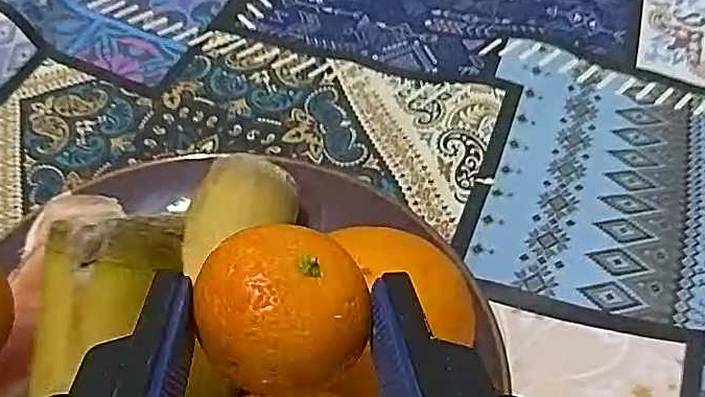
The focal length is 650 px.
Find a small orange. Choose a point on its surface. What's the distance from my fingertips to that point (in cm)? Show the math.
Where the fingertips would meet: pixel (280, 315), depth ≈ 12.9 cm
Small orange: pixel (280, 295), depth ≈ 11.0 cm
Ahead = object depth − fingertip depth = 11.0 − 12.9 = -1.9 cm
Right of the fingertips ≈ 0.0 cm
Down from the fingertips ≈ -0.9 cm
Straight-line distance = √(ahead² + right² + down²) = √((-1.9)² + 0.0² + (-0.9)²) = 2.1 cm
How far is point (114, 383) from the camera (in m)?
0.085
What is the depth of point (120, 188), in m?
0.248
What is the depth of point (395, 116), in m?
0.285
